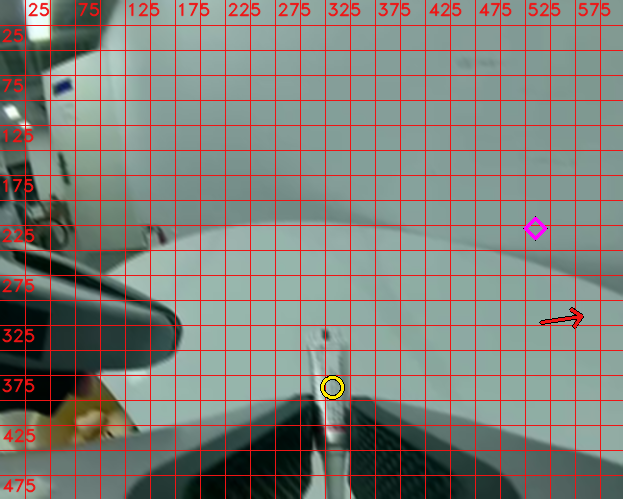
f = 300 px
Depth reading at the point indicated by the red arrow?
About 28.3 cm.
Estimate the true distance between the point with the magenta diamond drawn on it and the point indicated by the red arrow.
About 18.3 cm.
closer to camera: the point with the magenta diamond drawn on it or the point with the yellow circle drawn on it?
The point with the yellow circle drawn on it.
